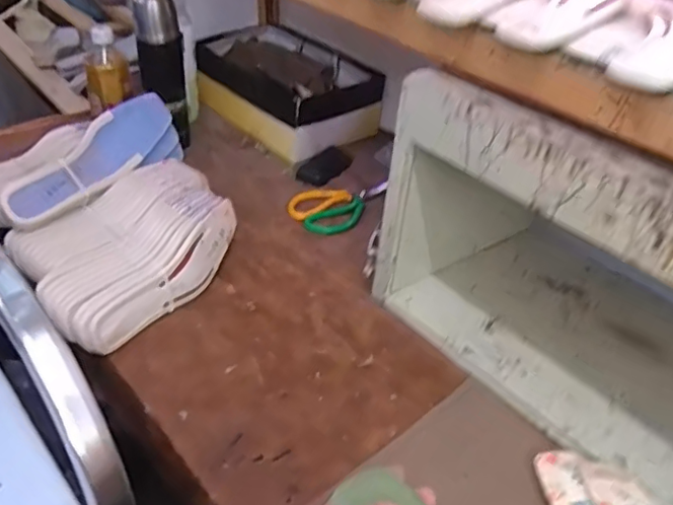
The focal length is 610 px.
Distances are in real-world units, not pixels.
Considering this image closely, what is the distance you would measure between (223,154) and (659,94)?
0.712 meters

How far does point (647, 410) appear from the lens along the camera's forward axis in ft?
2.053

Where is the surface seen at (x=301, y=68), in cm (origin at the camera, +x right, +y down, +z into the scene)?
(-6.2, -32.4, 107.0)

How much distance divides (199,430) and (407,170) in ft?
1.082

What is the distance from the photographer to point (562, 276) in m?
0.800

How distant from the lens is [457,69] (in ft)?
1.887

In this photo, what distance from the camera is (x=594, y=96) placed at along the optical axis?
482 mm

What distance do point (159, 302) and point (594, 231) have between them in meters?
0.452

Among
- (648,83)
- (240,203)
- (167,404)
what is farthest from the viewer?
(240,203)

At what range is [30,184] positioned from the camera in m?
0.708

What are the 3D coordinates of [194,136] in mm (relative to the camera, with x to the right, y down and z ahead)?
(-248, -202, 1060)

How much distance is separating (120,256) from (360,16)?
14.51 inches

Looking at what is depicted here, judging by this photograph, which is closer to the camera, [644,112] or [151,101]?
[644,112]

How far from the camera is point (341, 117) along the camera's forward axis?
989 millimetres

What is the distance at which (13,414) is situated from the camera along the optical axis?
535 millimetres

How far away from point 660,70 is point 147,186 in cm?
58.5

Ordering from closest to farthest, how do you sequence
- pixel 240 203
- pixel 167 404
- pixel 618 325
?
pixel 167 404, pixel 618 325, pixel 240 203

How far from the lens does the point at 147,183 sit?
784 millimetres

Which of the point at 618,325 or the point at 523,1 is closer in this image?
the point at 523,1

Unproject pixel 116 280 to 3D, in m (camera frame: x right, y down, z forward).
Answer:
(-0.238, 0.030, 0.657)

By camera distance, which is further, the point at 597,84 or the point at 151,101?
the point at 151,101

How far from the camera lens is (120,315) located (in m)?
0.643

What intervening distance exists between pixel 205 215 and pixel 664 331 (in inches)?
22.14
